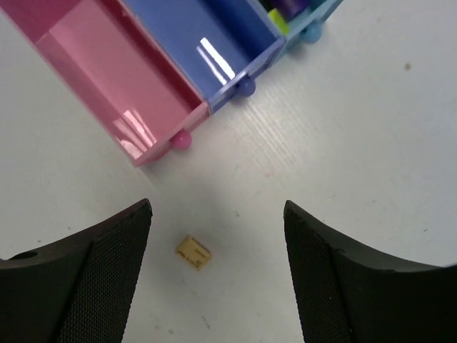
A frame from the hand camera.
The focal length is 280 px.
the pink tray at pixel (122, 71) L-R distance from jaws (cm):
10.0 to the left
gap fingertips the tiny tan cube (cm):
15.3
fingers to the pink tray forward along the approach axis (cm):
17.2
